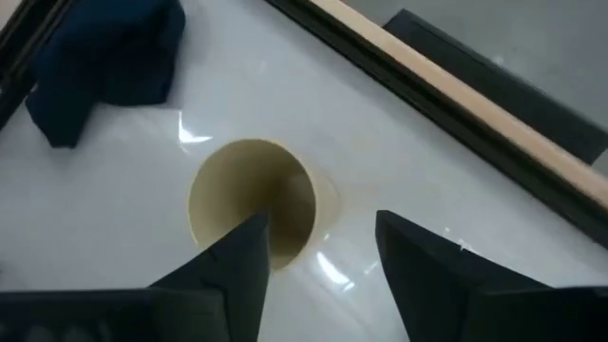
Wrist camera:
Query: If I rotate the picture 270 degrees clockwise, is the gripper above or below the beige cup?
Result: above
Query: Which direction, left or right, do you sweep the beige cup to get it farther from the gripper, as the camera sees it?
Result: left
